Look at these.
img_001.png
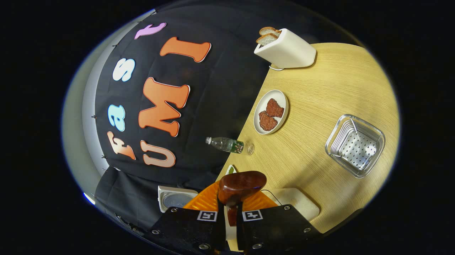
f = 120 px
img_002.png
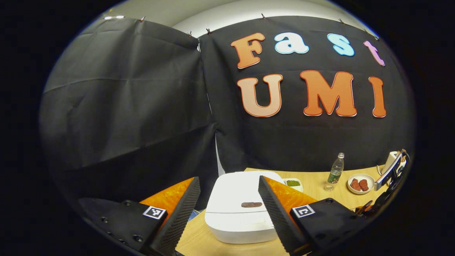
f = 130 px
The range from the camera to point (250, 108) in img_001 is 712 mm.
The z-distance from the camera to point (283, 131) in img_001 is 365 mm.
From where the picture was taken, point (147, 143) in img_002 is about 544 mm away.
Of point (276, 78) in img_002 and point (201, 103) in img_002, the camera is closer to point (276, 78) in img_002.
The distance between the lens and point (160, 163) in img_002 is 623 mm.
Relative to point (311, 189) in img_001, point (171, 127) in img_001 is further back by 515 mm.
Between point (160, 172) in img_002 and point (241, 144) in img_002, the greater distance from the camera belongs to point (241, 144) in img_002.
